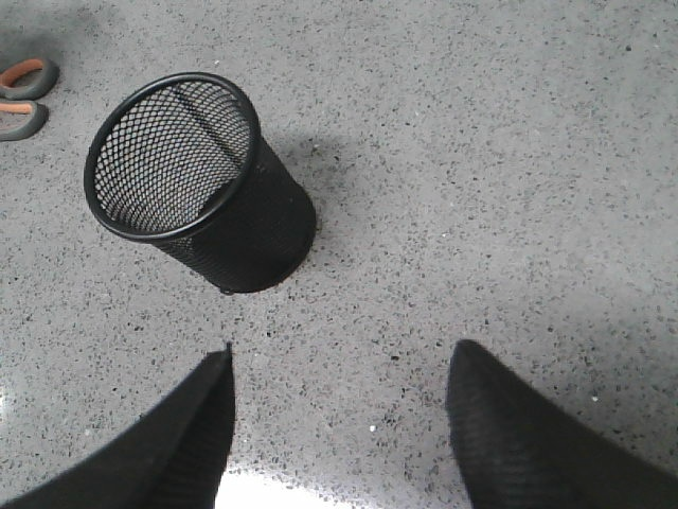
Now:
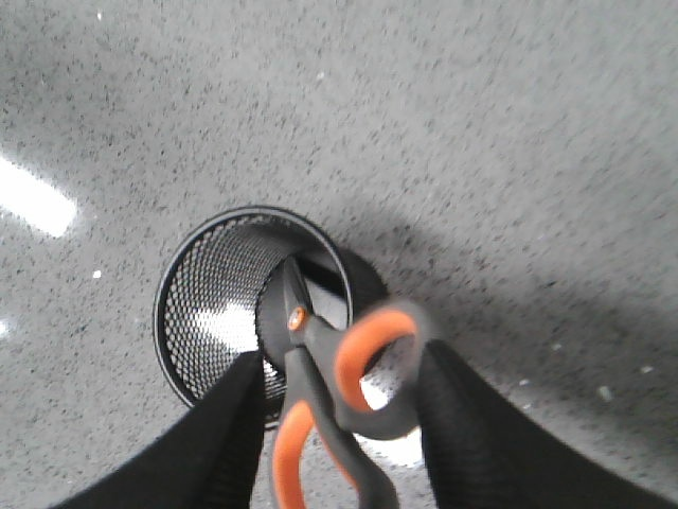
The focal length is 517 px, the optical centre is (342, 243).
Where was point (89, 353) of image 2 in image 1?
[36, 339]
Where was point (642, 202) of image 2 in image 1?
[484, 64]
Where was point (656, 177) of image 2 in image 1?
[489, 46]
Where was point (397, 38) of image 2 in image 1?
[273, 18]
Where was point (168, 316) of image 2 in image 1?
[98, 188]
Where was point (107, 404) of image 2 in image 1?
[57, 379]
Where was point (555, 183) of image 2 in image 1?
[417, 73]
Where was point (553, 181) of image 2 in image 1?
[415, 72]
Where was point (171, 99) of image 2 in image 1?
[94, 111]
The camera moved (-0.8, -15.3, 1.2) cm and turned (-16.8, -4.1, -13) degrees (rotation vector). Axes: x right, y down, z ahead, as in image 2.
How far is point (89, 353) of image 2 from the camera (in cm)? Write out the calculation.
Match in image 1: (36, 339)
Lens distortion: small
Corrected for the turn = (36, 339) rotated by (16.8, 4.1, 13) degrees = (85, 121)
Parallax in y = 121 − 353 = -232 px
Pixels from centre = 121 − 243 = -122 px
Depth = (focal length × move down − pixels from centre × move ahead) ÷ parallax = (517 × (-15.3) − (-122) × 1.2) ÷ (-232) = (-7910.1 − (-146.4)) ÷ (-232) = -7763.7 ÷ (-232) = 33.5 cm
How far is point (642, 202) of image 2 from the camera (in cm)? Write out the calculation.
Match in image 1: (484, 64)
Lens distortion: small
Corrected for the turn = (484, 64) rotated by (16.8, 4.1, 13) degrees = (614, -87)
Parallax in y = -87 − 202 = -289 px
Pixels from centre = -87 − 243 = -330 px
Depth = (focal length × move down − pixels from centre × move ahead) ÷ parallax = (517 × (-15.3) − (-330) × 1.2) ÷ (-289) = (-7910.1 − (-396)) ÷ (-289) = -7514.1 ÷ (-289) = 26.0 cm
